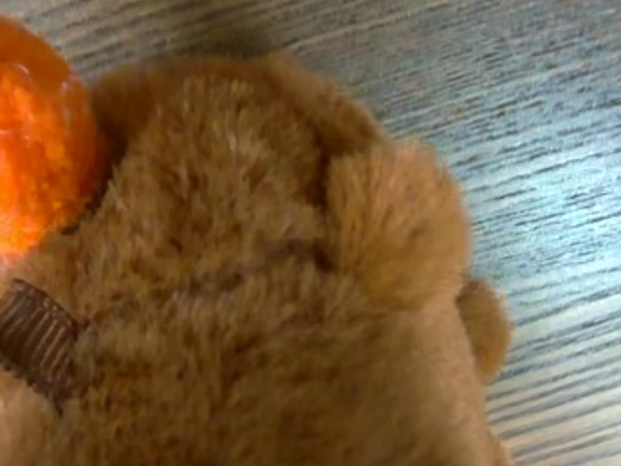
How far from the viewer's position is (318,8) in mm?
87

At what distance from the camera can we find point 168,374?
0.060m

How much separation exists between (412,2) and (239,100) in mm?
34

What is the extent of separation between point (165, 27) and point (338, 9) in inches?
1.02

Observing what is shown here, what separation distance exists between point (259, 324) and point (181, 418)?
12 millimetres

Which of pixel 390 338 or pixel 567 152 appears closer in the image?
pixel 390 338

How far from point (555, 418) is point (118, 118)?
0.382 ft

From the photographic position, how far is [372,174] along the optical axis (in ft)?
0.232

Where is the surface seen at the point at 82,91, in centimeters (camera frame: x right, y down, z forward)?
(-2.5, -1.6, 6.3)

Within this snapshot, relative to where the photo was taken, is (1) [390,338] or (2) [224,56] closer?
(1) [390,338]

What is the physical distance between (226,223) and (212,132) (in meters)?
0.012

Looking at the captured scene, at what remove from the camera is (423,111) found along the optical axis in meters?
0.097

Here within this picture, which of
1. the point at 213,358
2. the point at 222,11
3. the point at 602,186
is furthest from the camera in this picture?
the point at 602,186

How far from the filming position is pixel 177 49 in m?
0.087

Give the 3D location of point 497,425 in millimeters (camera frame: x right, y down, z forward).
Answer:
(42, 43, 135)

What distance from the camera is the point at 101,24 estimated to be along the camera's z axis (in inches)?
3.30

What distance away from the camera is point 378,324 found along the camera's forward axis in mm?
67

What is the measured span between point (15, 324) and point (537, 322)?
0.325 feet

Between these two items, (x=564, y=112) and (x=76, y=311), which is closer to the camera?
(x=76, y=311)

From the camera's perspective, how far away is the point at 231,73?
0.078 meters

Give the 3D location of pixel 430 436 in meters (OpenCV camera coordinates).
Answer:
(0.013, 0.023, 0.066)

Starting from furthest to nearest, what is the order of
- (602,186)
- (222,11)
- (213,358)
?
(602,186)
(222,11)
(213,358)

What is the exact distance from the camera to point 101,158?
2.56 inches
